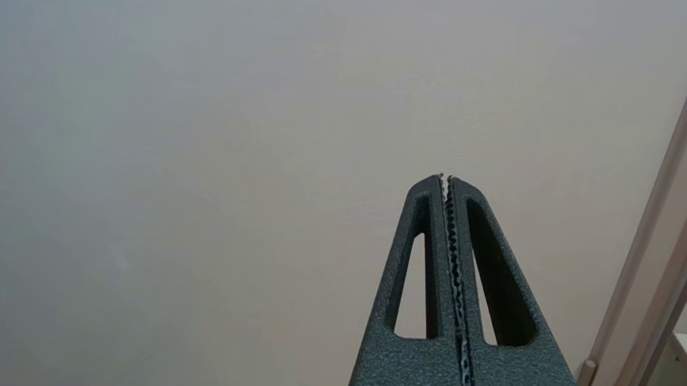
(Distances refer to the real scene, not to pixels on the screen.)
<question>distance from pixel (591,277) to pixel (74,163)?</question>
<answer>593 mm</answer>
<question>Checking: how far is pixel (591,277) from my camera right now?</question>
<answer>524 mm</answer>
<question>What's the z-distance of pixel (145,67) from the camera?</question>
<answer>511 mm</answer>
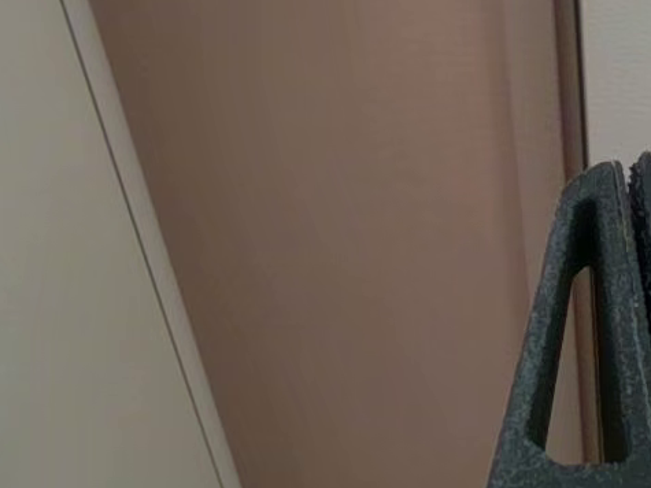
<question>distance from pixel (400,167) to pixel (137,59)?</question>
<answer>187 mm</answer>
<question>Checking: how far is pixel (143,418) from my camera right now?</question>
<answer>609 mm</answer>
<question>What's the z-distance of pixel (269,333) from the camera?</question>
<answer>724 mm</answer>
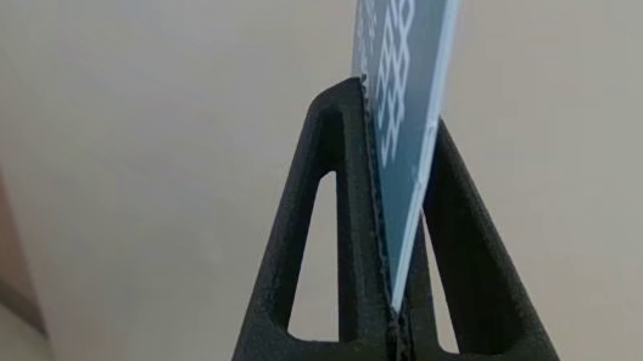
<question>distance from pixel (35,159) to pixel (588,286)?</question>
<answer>515 mm</answer>
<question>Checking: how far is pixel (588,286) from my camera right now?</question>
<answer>451 mm</answer>
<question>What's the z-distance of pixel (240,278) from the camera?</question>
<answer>657 mm</answer>
